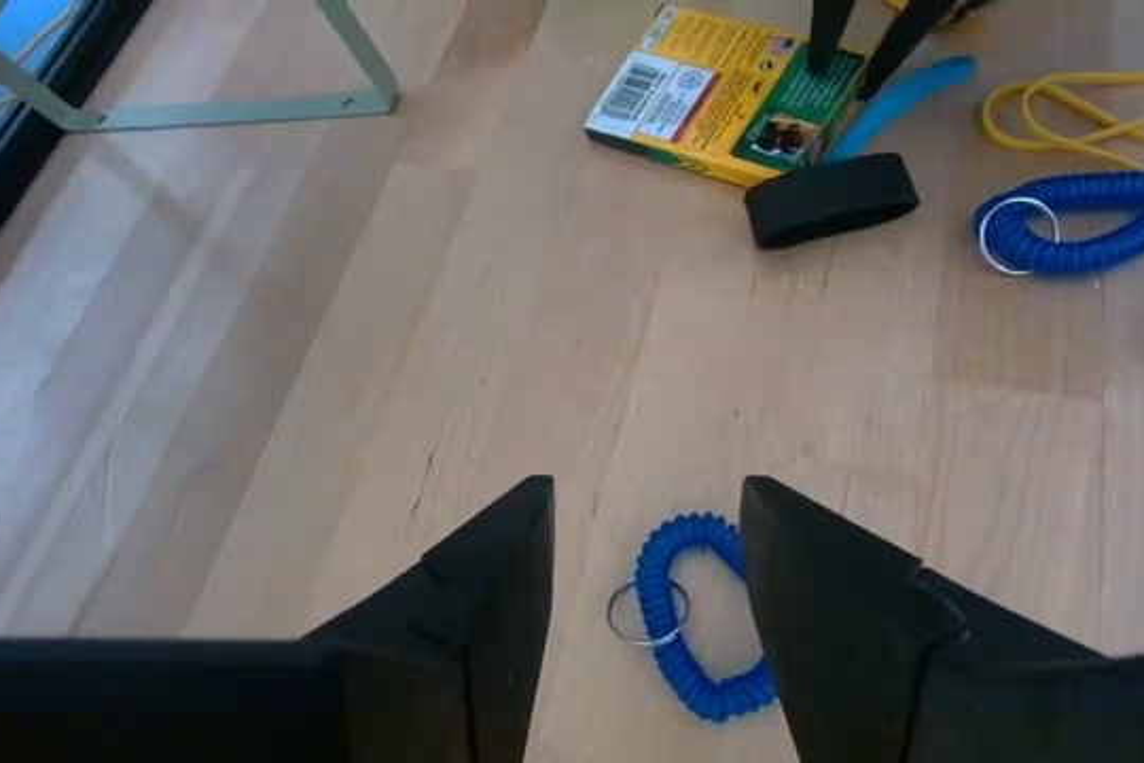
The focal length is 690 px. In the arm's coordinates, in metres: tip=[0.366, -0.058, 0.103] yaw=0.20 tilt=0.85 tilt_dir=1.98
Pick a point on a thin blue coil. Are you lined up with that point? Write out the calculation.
Thin blue coil: at (725, 698)
Spot straight below the gripper: (702, 618)
Gap right in the image: about 0.005 m
Gap up in the image: about -0.022 m
Image right, in the arm's axes = (cos(yaw), sin(yaw)) = (cos(0.20), sin(0.20)) = (0.980, 0.199)
Image up, in the arm's axes = (-sin(yaw), cos(yaw)) = (-0.199, 0.980)
Move = gap right * image right + gap up * image up = 0.005 * (0.980, 0.199) + (-0.022) * (-0.199, 0.980) = (0.009, -0.021) m
Goal = tip + move = (0.366, -0.058) + (0.009, -0.021) = (0.375, -0.079) m
Length of the move = sqrt(0.009^2 + (-0.021)^2) = 0.023 m
Lined up (within 0.02 m)? 0.023 >= 0.02, so no
